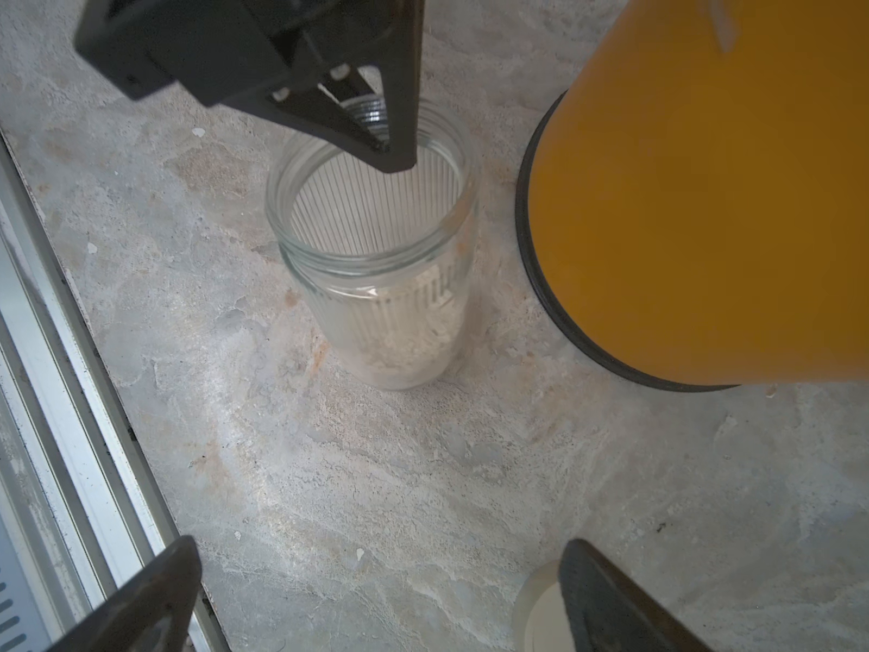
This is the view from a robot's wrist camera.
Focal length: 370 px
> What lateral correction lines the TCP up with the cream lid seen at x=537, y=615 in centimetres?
9.7 cm to the right
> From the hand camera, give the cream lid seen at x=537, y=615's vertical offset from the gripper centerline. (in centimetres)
15.9 cm down
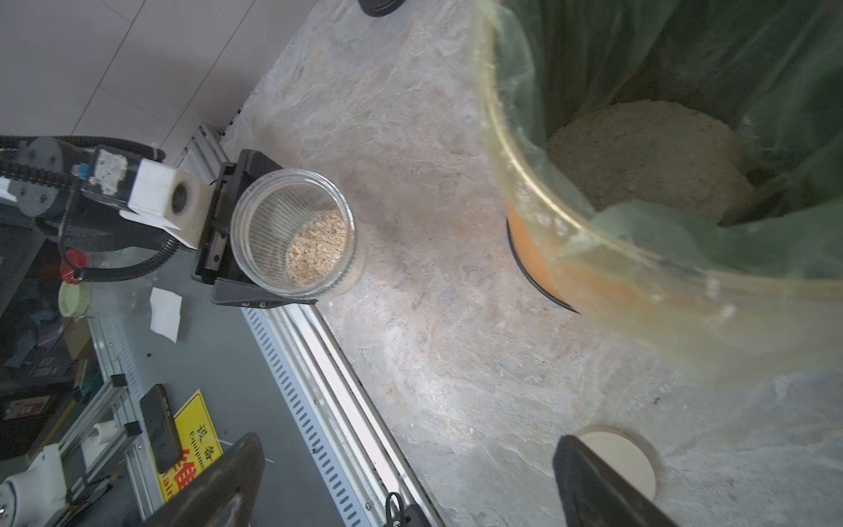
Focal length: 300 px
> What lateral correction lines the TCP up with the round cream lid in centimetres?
22.7 cm to the right
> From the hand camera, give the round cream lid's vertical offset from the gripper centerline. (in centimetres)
21.6 cm down
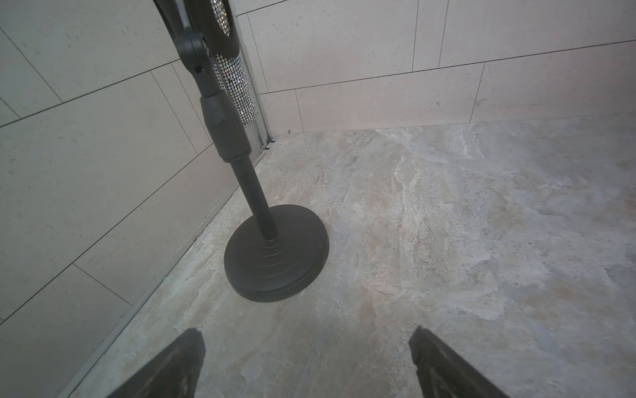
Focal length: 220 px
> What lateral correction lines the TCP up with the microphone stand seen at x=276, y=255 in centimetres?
3.2 cm to the left
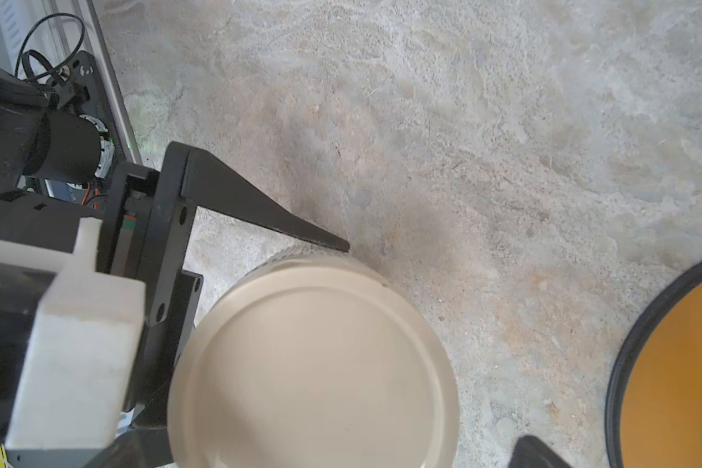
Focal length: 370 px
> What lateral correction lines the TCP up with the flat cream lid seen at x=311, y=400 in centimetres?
0.6 cm to the left
